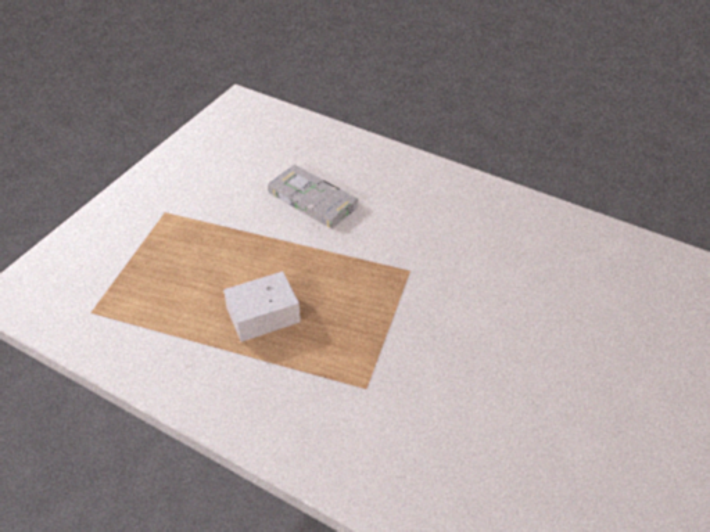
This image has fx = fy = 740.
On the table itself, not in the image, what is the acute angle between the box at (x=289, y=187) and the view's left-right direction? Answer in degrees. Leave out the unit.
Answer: 39
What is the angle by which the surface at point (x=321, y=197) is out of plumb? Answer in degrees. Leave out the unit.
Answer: 90
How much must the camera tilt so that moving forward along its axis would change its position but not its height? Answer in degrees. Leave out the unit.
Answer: 47
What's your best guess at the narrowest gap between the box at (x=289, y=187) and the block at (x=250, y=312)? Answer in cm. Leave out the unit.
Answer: 14
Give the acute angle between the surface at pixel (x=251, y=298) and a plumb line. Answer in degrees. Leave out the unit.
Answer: 90
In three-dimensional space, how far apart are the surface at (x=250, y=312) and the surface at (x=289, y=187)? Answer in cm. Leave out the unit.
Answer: 27
